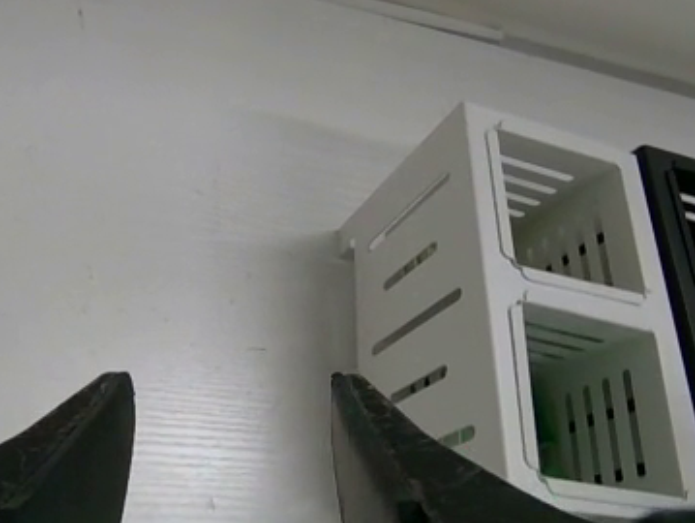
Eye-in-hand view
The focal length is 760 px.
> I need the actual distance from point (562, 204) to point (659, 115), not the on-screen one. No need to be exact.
31 cm
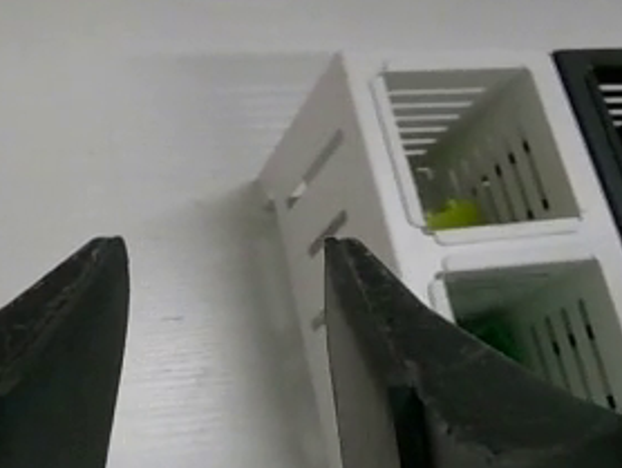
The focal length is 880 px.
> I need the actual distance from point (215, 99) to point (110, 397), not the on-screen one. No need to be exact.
37 cm
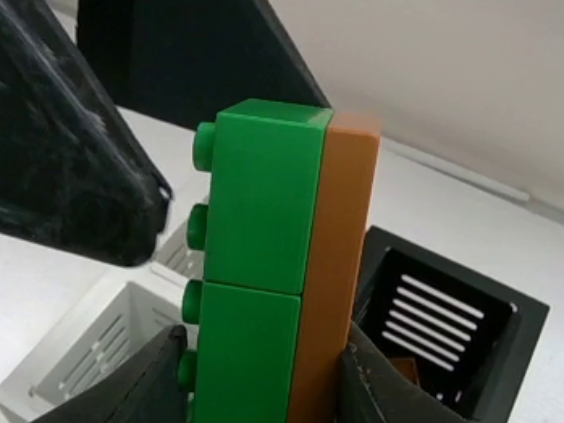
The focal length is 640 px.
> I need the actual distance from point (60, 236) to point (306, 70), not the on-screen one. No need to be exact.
8 cm
